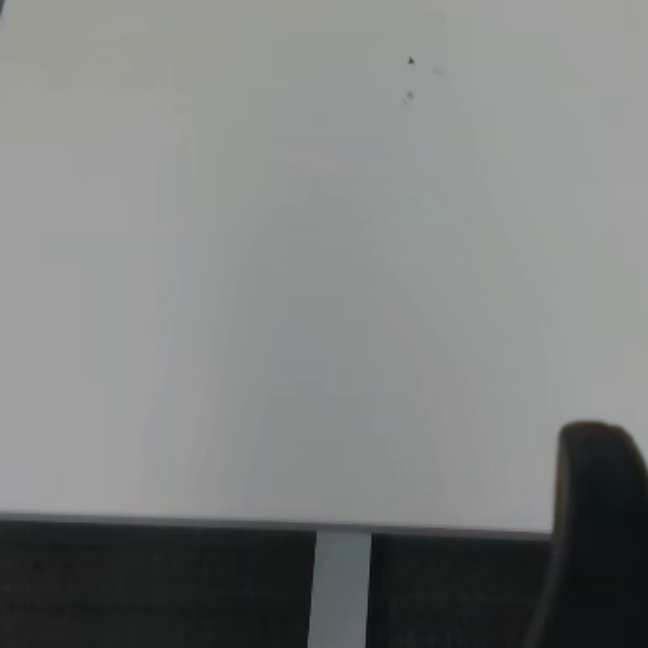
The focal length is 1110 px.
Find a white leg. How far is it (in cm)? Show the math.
Pixel: (339, 597)
Edge pixels: (312, 600), (368, 603)
Apparent span = √((368 - 312)² + (603 - 600)²) = 56 px
Physical span ≈ 6.8 cm
Depth = focal length × physical span / apparent span = 1110 × 6.8 / 56 = 134.8 cm
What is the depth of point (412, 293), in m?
0.509
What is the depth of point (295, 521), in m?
0.468
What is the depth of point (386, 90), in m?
0.559
